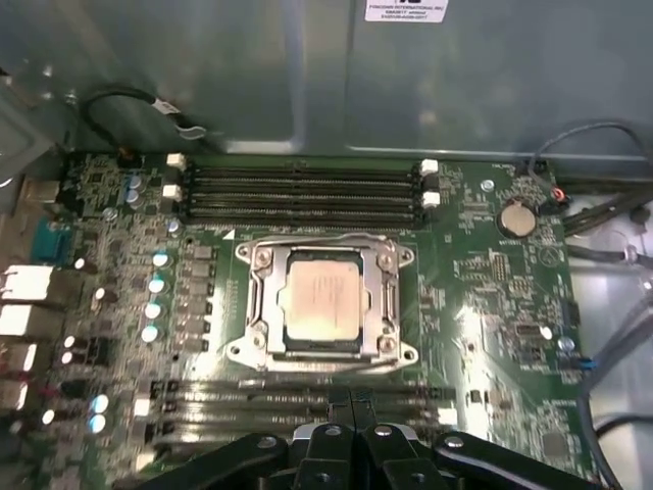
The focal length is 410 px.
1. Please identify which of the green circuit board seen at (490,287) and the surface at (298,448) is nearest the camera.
The surface at (298,448)
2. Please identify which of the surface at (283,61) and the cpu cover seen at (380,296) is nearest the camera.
The surface at (283,61)
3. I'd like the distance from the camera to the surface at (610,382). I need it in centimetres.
22.9 cm
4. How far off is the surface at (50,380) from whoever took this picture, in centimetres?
21.0 cm
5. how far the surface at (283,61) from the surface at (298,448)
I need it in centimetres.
15.7 cm
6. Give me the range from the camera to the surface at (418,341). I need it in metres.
0.222 m
